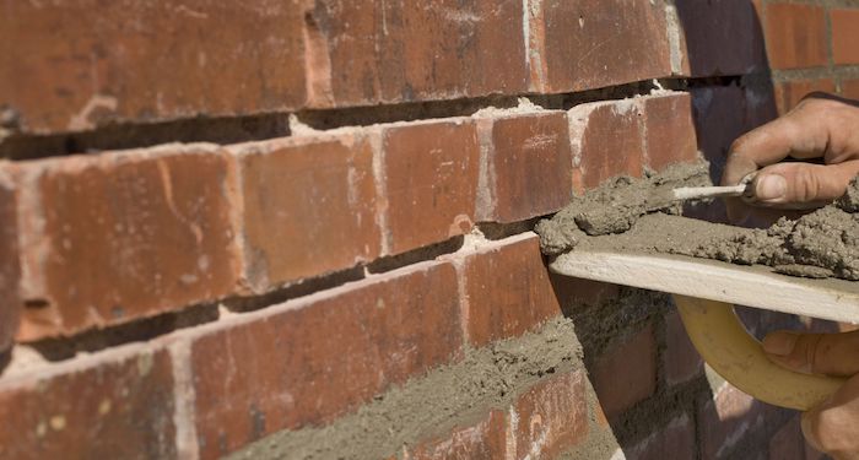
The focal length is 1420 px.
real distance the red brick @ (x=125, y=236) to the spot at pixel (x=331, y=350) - 14.0 centimetres
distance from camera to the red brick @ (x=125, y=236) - 58.5 centimetres
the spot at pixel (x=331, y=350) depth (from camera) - 68.7 centimetres
